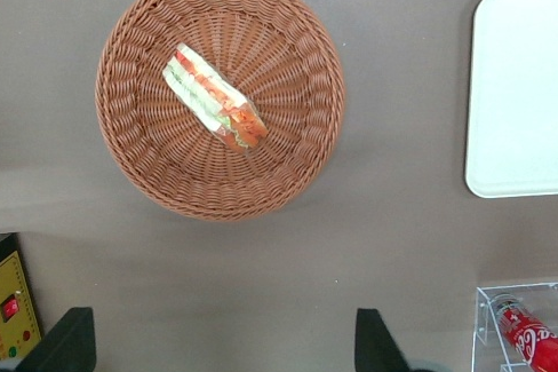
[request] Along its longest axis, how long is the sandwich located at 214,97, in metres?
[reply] That's around 0.145 metres.
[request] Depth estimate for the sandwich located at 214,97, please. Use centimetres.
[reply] 46.7 centimetres from the camera.
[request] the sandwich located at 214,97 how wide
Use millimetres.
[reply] It's about 48 millimetres across.
